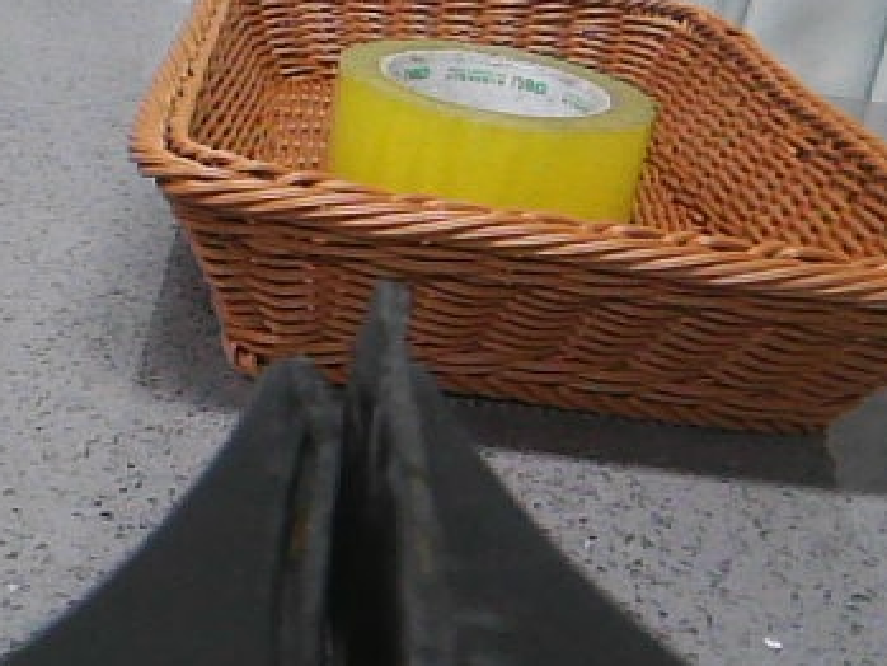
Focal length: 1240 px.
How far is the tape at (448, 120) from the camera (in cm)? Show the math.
Physical span ≈ 10.6 cm
Edge pixels: (333, 101), (647, 151)
Span in the image = √((647 - 333)² + (151 - 101)²) = 318 px
Depth = focal length × physical span / span in the image = 1240 × 10.6 / 318 = 41.3 cm
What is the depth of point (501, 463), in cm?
32.1
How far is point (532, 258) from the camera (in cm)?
29.9
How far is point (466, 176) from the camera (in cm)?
38.7
